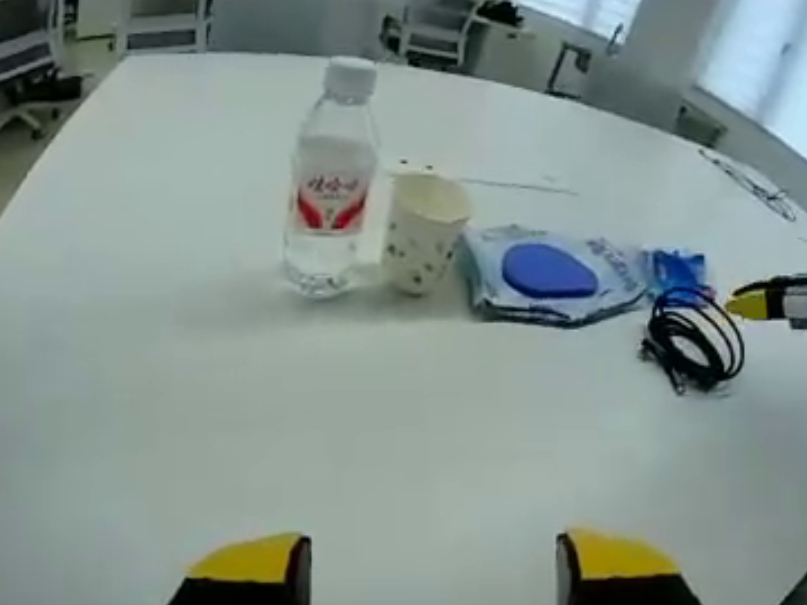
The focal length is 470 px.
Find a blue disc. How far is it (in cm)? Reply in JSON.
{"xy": [548, 272], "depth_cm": 44.7}
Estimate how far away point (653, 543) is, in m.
0.270
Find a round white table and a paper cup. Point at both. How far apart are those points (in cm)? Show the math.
Round white table: pixel (265, 449), depth ≈ 25.4 cm
Paper cup: pixel (424, 231), depth ≈ 33.6 cm
Gap in the image plane ≈ 16.6 cm
Depth gap = 33.6 - 25.4 = 8.2 cm
Distance = √(gap in the image plane² + depth gap²) = √(16.6² + 8.2²) = 18.5 cm
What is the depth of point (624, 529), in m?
0.273
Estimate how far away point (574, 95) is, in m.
2.937
